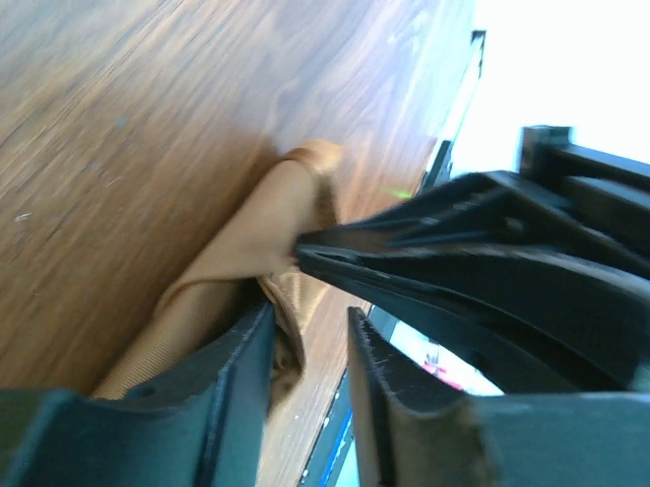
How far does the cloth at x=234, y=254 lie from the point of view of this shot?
0.139 meters
